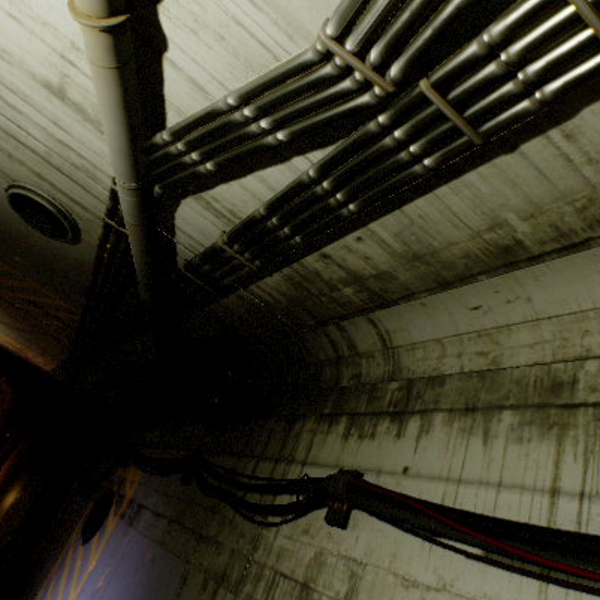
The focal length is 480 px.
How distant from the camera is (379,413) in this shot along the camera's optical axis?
3.90m

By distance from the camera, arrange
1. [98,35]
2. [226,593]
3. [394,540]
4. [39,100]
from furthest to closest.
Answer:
[226,593]
[39,100]
[394,540]
[98,35]

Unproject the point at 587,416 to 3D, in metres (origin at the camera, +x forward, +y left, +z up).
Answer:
(2.61, -1.46, -0.59)

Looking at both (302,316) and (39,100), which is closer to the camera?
(39,100)

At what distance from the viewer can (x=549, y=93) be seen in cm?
193

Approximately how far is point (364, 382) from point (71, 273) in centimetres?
415

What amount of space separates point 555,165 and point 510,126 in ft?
1.24

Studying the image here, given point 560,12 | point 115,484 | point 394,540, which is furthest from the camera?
point 115,484

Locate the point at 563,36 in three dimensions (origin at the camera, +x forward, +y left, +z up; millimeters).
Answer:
(1850, -1000, 1013)

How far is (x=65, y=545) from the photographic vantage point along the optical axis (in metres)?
8.43

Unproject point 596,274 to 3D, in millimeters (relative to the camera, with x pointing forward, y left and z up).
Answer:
(2744, -1610, 152)

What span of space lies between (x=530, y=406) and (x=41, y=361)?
509 inches

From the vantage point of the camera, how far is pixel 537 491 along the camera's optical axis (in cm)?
259

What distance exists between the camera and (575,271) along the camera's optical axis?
9.20 feet

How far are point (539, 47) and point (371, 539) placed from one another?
2899mm

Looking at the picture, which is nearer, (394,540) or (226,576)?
(394,540)

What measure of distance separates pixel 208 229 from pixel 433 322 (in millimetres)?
1931

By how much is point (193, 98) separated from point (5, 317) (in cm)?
940

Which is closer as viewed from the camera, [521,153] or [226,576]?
[521,153]

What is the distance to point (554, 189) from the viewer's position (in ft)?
7.98

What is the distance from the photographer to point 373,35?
1952 millimetres

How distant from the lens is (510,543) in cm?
246

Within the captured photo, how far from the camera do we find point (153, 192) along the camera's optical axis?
3543 millimetres
